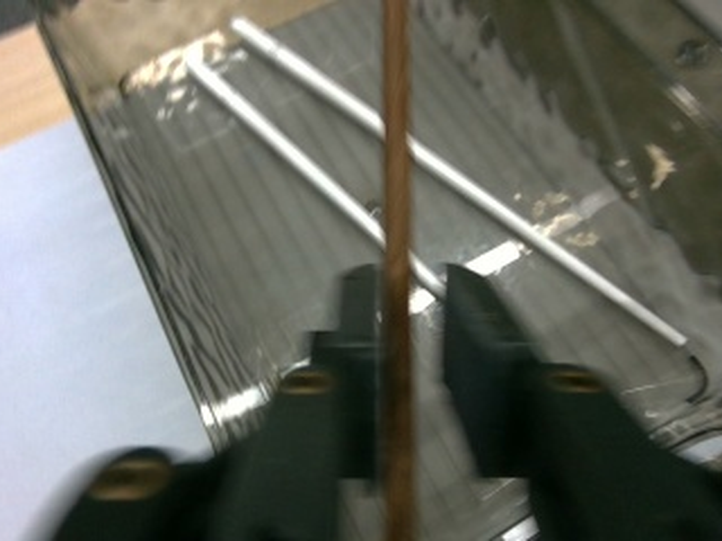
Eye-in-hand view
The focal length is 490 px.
point (224, 118) or point (434, 517) nearer camera: point (434, 517)
distance from camera to point (483, 145) (cm): 21.8
point (1, 194) z distance from camera (cm): 22.0
distance camera to point (608, 364) (cm): 18.3
depth at point (490, 161) (cm): 21.5
spatial distance point (224, 118) to point (434, 517) (cm): 19.1
sensor-to-point (693, 61) distance (cm): 23.1
point (483, 145) ↔ point (693, 61) distance (cm): 11.5
